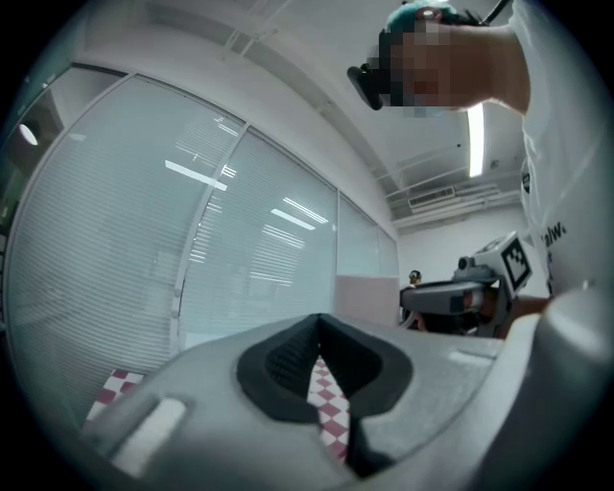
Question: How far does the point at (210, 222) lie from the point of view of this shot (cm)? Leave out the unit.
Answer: 71.5

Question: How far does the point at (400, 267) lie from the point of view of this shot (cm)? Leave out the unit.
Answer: 304.9

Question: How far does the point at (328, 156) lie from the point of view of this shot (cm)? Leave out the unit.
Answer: 175.3

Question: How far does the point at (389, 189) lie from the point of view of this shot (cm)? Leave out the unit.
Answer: 311.1

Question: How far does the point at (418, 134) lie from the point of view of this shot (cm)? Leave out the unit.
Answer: 175.8

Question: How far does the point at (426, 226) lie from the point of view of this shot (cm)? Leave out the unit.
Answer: 293.6

